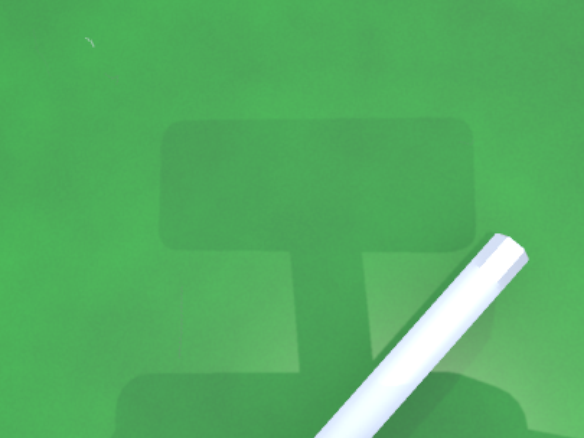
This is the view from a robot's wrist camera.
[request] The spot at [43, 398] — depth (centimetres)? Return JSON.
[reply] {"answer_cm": 18.8}
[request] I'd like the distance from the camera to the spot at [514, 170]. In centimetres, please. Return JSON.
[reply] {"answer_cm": 18.7}
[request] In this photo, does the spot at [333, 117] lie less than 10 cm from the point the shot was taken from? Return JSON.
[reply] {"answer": false}
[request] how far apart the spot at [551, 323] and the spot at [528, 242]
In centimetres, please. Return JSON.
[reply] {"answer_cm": 2.0}
